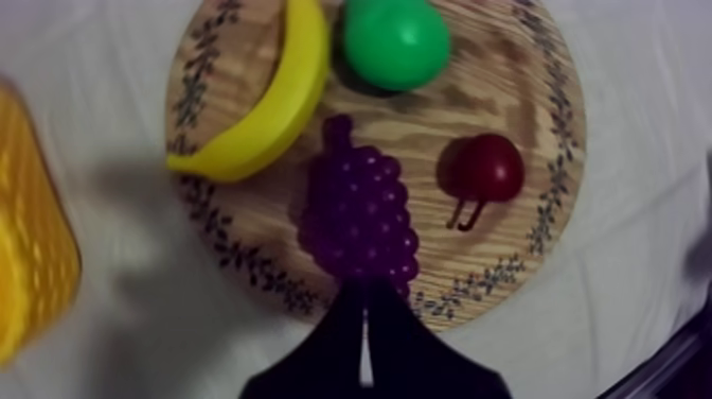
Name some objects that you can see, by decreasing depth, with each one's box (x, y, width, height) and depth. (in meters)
round wooden plate: [166, 0, 419, 331], 0.298 m
red toy cherry: [447, 134, 77, 97], 0.257 m
yellow toy banana: [167, 0, 163, 183], 0.243 m
purple toy grapes: [301, 115, 119, 181], 0.240 m
green toy fruit: [344, 0, 107, 91], 0.230 m
yellow plastic basket: [0, 83, 79, 282], 0.181 m

